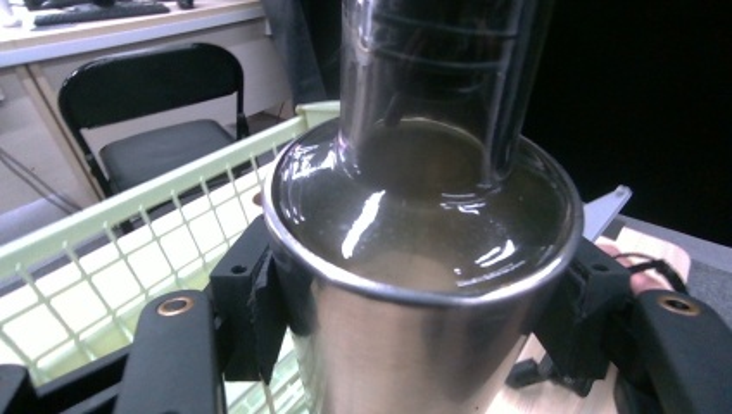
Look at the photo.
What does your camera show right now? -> A shiny metal container with a clear cylinder at its top sits between two black gripper fingers, with a pale green basket, a black chair and a desk behind it.
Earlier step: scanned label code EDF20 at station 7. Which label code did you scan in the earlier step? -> The label code scanned was EDF20.
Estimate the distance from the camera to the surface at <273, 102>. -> 2.017 m.
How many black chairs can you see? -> There is one black chair.
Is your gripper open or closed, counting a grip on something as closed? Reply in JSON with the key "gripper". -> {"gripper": "closed"}
